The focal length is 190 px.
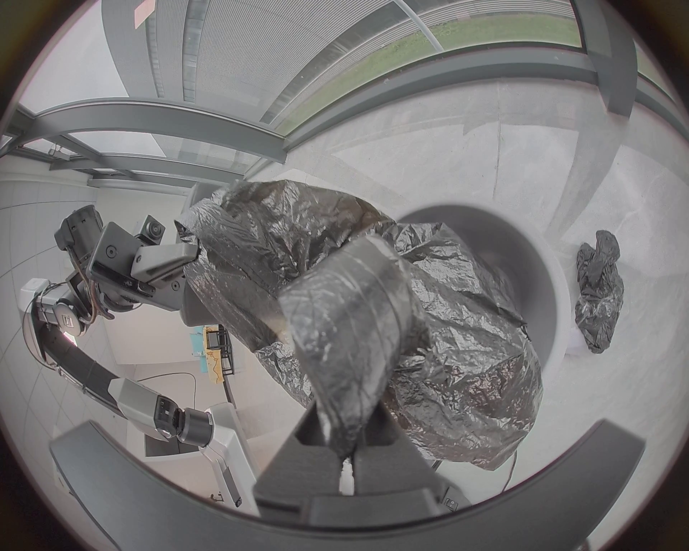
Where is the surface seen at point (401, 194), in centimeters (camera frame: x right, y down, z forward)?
(14.7, -20.9, 44.6)

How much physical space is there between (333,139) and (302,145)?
0.315 metres

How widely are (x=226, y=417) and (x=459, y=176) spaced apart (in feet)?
2.492

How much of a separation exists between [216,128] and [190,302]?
43.21 inches

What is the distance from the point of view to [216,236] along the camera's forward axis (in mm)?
109

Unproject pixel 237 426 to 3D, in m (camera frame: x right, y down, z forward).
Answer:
(-0.244, 0.342, 0.312)

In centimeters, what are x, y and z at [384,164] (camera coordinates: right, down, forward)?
(11.5, -32.4, 48.6)

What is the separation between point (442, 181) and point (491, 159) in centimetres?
11.7

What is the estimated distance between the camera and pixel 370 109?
1.709ft

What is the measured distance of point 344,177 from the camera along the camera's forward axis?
61.4 centimetres

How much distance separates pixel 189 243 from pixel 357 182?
21.97 inches

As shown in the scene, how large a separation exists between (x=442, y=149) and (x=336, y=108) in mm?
521

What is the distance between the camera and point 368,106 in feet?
1.667

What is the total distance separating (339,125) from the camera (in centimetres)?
64.5

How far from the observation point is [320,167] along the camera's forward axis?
0.732 metres

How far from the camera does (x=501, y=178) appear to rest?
267 millimetres

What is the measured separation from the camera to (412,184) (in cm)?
42.1

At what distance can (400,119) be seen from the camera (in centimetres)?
43.4
